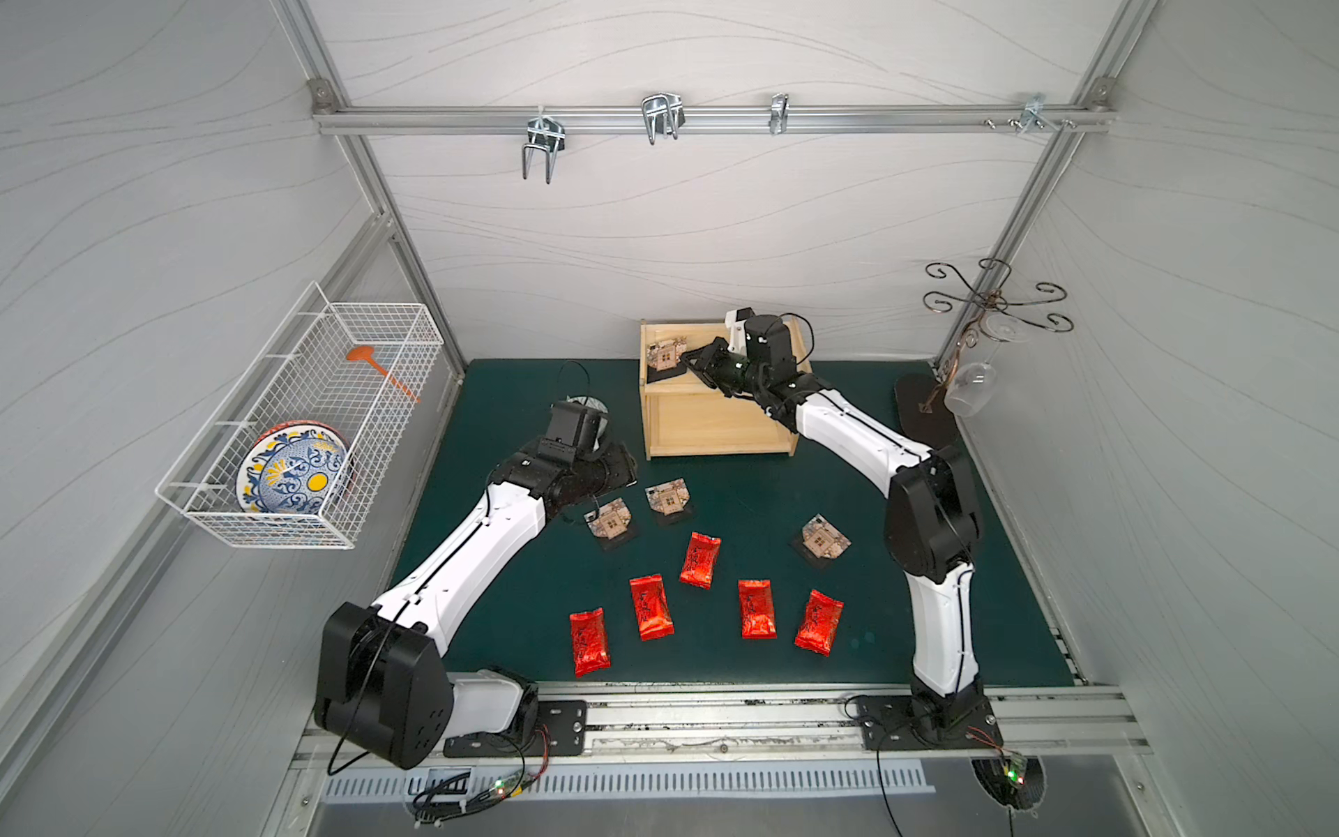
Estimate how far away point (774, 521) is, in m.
0.97
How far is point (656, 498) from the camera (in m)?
1.00
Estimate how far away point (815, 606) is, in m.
0.84
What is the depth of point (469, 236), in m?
1.00
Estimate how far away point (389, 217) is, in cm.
94.3
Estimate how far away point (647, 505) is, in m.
0.99
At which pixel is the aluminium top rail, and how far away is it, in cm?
(357, 123), 80.5 cm
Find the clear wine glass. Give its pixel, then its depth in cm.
(970, 378), 91.8 cm
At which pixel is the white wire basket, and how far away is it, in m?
(351, 379), 0.774 m
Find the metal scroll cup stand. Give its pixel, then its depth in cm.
(938, 302), 87.7 cm
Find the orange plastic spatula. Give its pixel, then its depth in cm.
(360, 352), 79.9 cm
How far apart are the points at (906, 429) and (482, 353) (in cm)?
98.8
